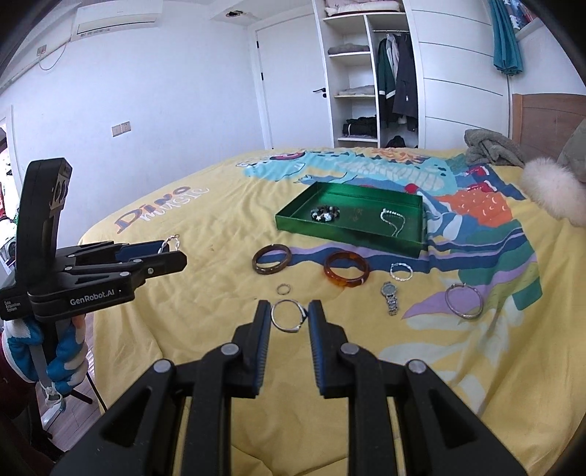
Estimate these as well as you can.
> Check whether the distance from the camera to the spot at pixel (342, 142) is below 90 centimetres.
no
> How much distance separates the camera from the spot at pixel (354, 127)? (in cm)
~167 centimetres
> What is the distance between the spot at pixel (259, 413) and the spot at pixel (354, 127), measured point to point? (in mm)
~1987 millimetres
